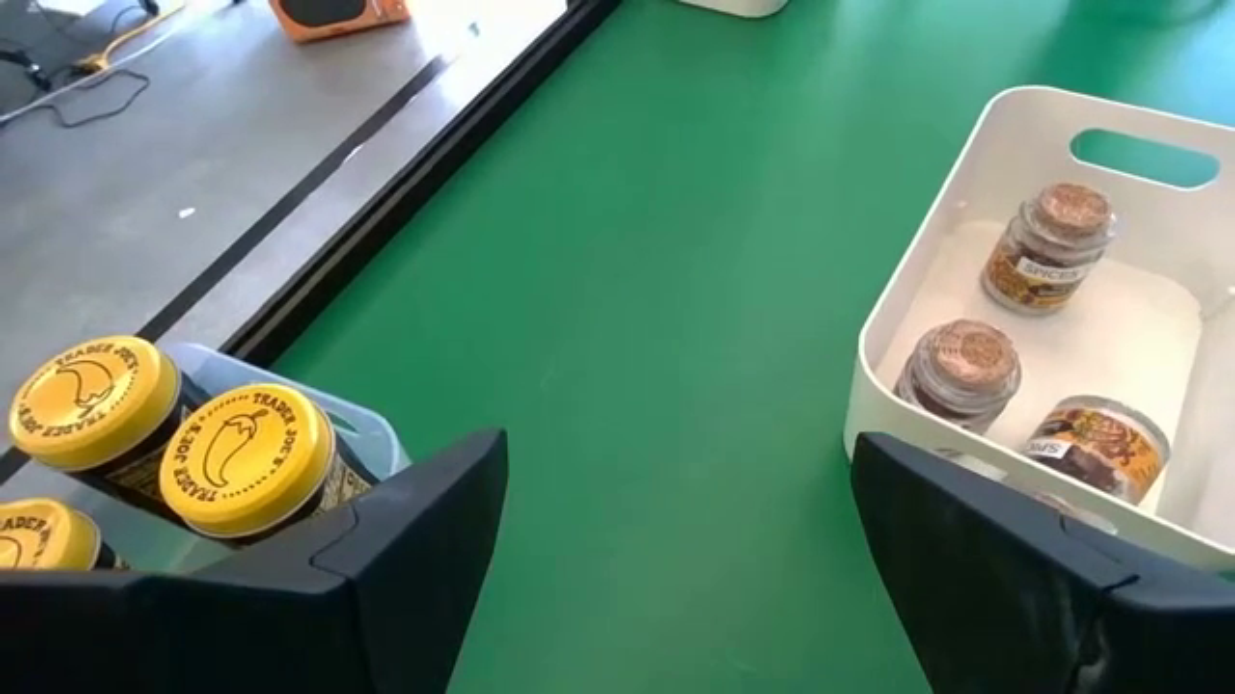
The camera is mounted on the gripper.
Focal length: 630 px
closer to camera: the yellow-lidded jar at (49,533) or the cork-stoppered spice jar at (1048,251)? yellow-lidded jar
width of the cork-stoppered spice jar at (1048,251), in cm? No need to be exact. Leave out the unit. 4
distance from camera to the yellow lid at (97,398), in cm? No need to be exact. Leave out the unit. 21
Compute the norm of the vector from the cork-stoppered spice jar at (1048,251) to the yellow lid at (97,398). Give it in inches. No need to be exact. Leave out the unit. 15
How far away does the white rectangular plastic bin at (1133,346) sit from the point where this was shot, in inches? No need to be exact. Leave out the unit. 12
